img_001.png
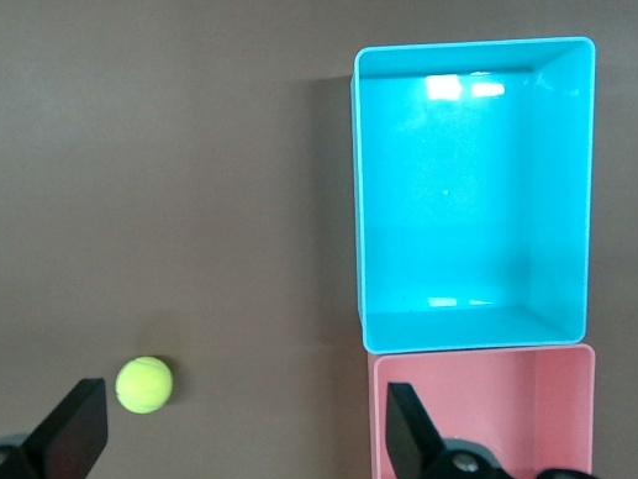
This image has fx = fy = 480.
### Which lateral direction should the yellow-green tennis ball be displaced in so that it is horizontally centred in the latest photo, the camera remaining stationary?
right

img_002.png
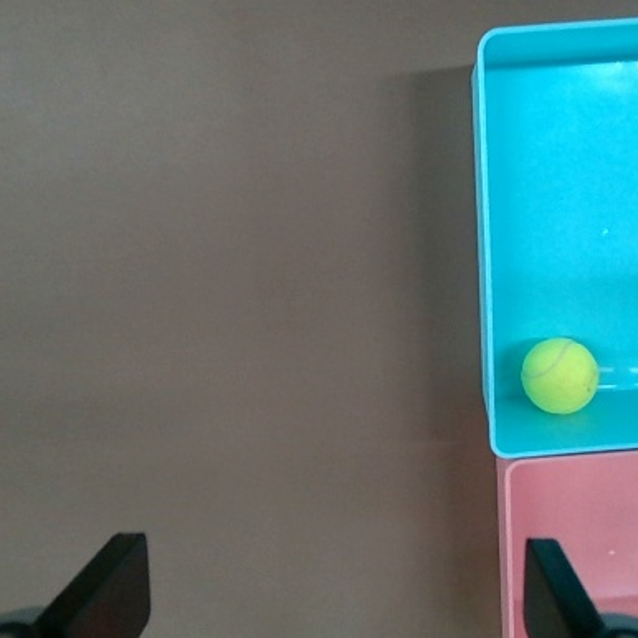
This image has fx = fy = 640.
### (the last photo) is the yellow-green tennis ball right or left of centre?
right

